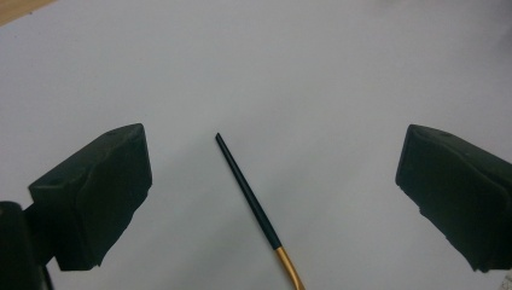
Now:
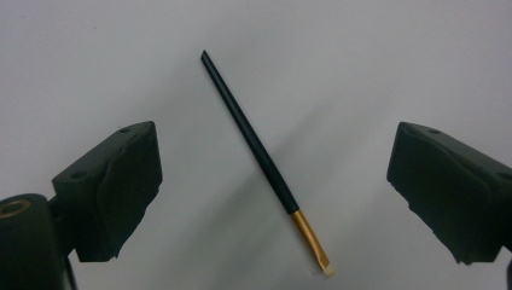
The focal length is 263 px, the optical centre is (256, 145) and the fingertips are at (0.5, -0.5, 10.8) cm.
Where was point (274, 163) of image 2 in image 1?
[262, 207]
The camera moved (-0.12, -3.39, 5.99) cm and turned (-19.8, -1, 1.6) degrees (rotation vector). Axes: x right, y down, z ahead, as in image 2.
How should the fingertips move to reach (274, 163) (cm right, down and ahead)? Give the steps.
Match in image 1: (262, 207)
Lens distortion: small
Without the rotation = (262, 207) rotated by (19.8, 1, -1.6) degrees = (267, 115)
Parallax in y = 115 - 163 = -48 px
Pixels from centre = 115 - 145 = -30 px
Depth = (focal length · move down - pixels from centre · move ahead) / parallax = (263 · (-3.39) - (-30) · 5.99) / (-48) = (-891.57 - (-179.7)) / (-48) = -711.87 / (-48) = 14.8 cm
Right of the camera = (x - centre x) · depth / focal length = (274 - 256) · 14.8 / 263 = 1.0 cm
Down from the camera = (y - centre y) · depth / focal length = (163 - 145) · 14.8 / 263 = 1.0 cm
Offset = (right, down, depth) - fingertips = (1.0, 1.0, 14.8) - (0.5, -0.5, 10.8) = (0.5, 1.5, 4.0) cm
Between the fingers? no
